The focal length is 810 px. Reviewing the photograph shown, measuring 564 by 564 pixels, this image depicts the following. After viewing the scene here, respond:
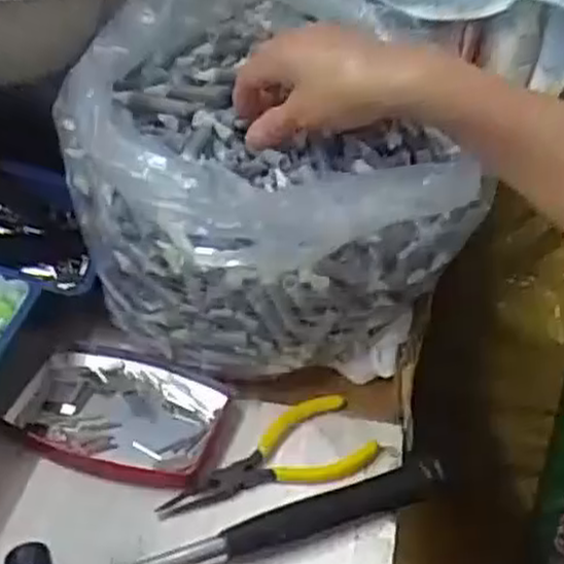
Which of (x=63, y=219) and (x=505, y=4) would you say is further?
(x=63, y=219)

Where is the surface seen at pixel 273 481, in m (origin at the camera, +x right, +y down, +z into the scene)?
(-0.005, 0.110, 0.453)

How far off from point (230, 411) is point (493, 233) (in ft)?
0.688

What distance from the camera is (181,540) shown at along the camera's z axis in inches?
16.75

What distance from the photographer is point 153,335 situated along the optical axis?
49.0cm

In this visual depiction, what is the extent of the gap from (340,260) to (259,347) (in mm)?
74

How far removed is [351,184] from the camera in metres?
0.420

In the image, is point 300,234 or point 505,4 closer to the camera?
point 300,234

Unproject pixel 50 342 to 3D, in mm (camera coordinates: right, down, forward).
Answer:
(-145, 38, 509)

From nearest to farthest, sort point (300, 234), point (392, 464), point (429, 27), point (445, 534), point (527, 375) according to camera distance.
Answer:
1. point (300, 234)
2. point (392, 464)
3. point (429, 27)
4. point (527, 375)
5. point (445, 534)

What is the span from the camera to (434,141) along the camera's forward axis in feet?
1.597

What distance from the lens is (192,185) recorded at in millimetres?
398

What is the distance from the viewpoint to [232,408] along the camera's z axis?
1.614ft

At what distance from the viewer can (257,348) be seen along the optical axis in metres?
0.471

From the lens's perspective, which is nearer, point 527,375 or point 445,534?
point 527,375

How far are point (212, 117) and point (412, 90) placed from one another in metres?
0.134

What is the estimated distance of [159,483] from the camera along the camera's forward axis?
443mm

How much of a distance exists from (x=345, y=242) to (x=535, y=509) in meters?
0.352

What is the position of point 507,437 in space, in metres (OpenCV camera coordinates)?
(0.173, 0.119, 0.629)

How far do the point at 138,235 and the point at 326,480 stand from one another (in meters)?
0.173

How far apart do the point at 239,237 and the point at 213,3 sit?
0.214m

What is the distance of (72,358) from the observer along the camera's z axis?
1.671 feet

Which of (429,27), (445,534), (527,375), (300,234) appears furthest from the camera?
(445,534)
